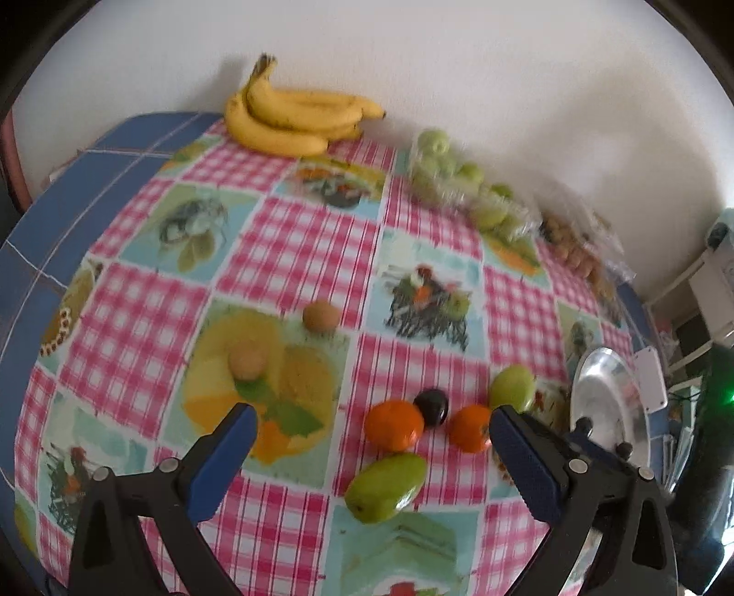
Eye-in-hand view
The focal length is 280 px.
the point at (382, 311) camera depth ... 235 millimeters
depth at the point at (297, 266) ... 233 millimeters
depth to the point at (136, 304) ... 172 millimeters
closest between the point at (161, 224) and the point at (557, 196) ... the point at (161, 224)
